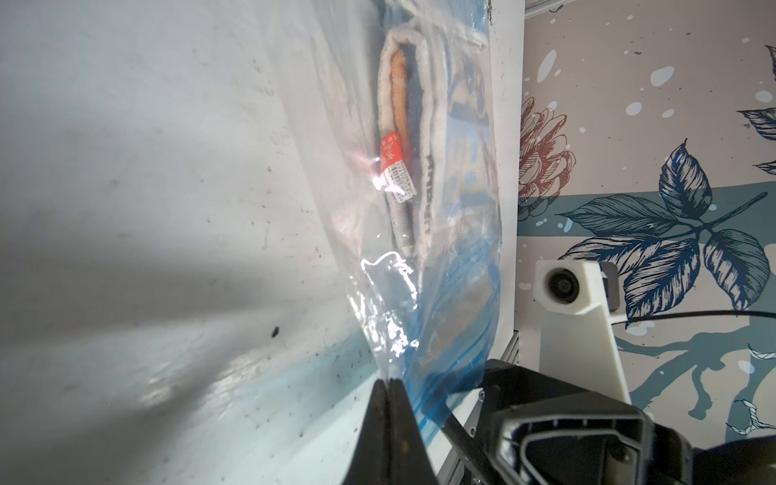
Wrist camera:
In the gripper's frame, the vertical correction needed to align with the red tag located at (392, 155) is 5.8 cm up.
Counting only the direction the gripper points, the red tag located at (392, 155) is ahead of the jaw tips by 9.1 cm.
